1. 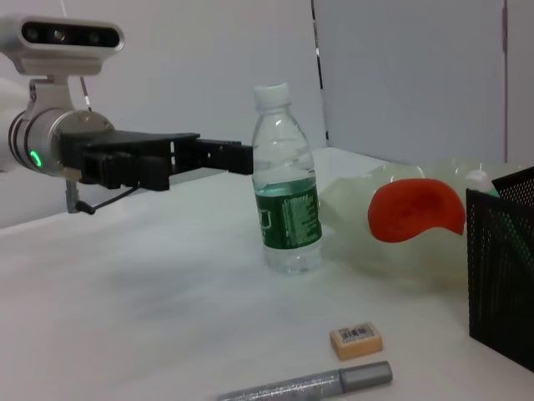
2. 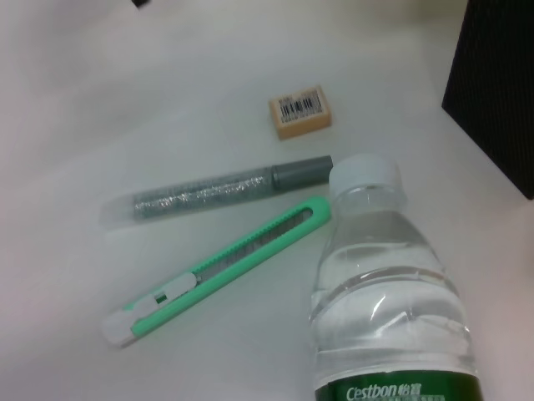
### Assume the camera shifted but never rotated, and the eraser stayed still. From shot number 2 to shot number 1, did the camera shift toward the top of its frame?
yes

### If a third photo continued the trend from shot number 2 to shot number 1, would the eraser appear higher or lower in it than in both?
lower

